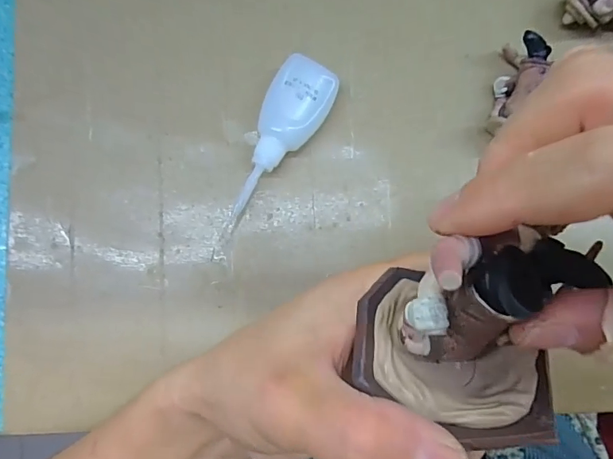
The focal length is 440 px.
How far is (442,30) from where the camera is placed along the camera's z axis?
267mm

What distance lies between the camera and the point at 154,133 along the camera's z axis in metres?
0.26

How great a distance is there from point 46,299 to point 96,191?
66 millimetres

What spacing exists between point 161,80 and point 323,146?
0.335ft

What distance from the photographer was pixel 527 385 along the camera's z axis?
13.0 centimetres

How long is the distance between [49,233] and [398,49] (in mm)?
231

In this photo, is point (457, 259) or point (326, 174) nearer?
point (457, 259)

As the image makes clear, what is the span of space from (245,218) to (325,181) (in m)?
0.05

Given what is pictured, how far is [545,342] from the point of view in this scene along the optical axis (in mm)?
112

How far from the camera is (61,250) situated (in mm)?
250

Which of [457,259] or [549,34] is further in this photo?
[549,34]

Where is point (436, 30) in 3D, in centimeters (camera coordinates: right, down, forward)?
(7.9, -12.1, 26.7)

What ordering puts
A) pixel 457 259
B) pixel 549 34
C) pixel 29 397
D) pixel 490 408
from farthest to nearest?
pixel 549 34 > pixel 29 397 > pixel 490 408 > pixel 457 259

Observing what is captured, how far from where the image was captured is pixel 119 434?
190 mm

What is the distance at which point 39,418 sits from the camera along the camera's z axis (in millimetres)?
240

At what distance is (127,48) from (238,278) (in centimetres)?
15.0

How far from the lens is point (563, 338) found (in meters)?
0.11

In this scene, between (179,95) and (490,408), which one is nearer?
(490,408)

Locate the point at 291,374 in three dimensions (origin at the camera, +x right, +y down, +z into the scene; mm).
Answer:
(-5, 44, 134)

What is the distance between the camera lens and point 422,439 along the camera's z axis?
0.11m

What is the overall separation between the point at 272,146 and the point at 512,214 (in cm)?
16.3

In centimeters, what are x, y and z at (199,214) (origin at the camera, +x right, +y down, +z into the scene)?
(-6.2, -0.9, 25.4)

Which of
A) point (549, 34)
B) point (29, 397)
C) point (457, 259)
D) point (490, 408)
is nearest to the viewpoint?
point (457, 259)
